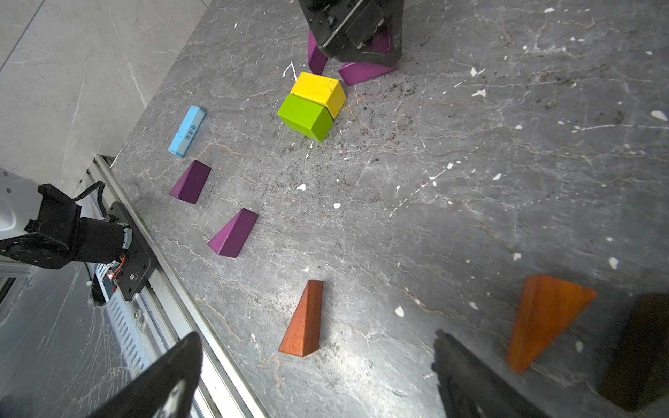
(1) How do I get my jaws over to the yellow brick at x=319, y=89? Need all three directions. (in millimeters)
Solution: The move is 7 mm left, 83 mm up and 236 mm forward.
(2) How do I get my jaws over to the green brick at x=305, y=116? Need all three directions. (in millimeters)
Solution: The move is 22 mm left, 57 mm up and 221 mm forward.
